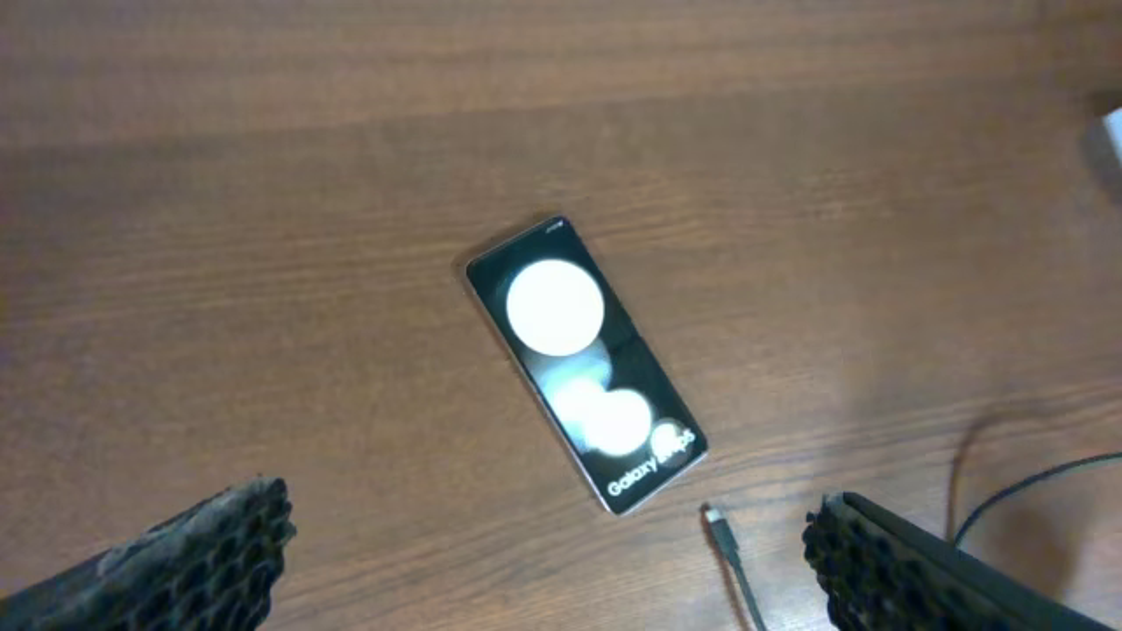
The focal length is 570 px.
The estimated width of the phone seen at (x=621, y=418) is 6.9 centimeters.
